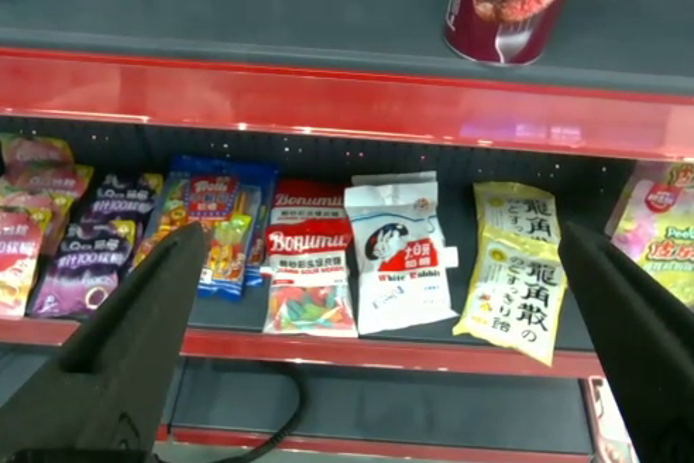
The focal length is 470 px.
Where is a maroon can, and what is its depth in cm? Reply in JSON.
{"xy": [495, 28], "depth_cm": 26.8}
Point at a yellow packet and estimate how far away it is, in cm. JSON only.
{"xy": [518, 287], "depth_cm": 66.1}
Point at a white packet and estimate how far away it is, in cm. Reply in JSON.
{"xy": [398, 235], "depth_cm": 66.8}
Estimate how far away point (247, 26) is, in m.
0.302
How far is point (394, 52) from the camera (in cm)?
28.7
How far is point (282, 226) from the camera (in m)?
0.683
